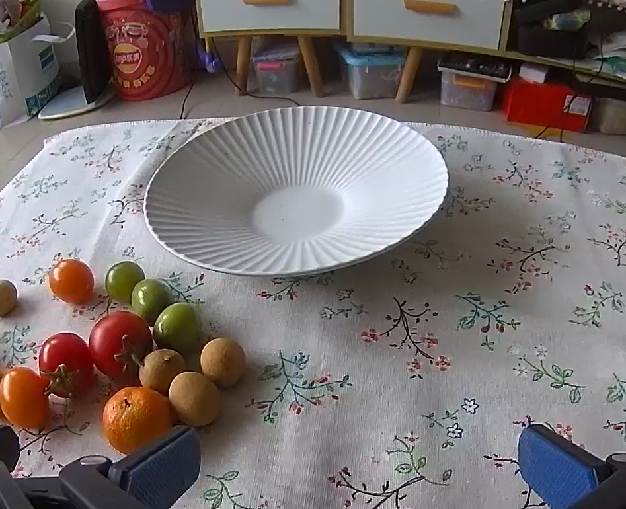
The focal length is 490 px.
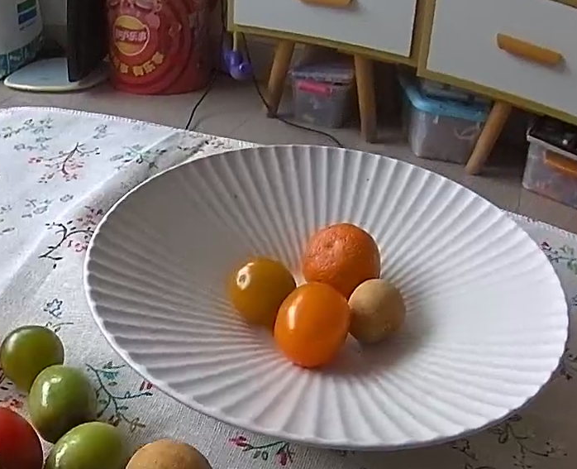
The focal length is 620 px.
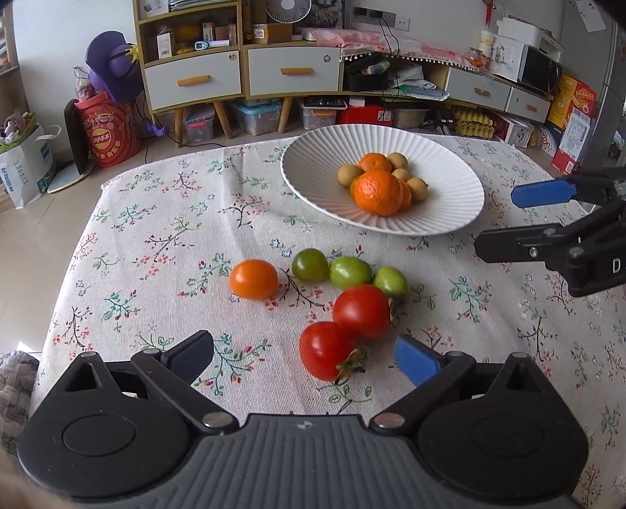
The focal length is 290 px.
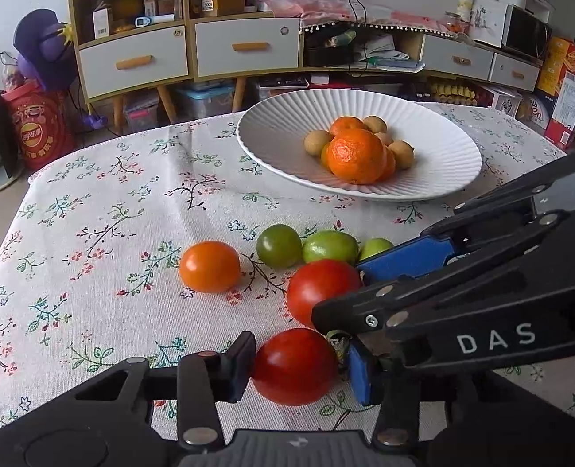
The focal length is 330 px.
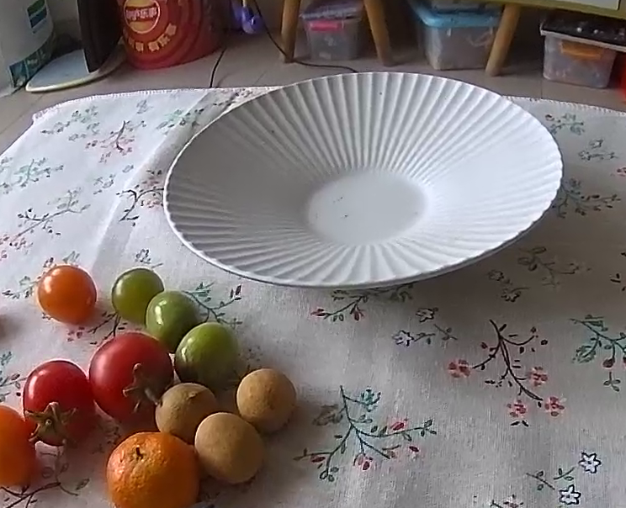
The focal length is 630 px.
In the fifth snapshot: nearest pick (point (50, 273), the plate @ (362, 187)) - point (50, 273)
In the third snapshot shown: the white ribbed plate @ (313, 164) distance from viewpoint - 29.5 cm
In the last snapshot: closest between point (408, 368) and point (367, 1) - point (408, 368)
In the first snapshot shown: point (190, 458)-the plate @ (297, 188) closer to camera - point (190, 458)
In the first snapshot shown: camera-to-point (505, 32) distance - 105.1 cm
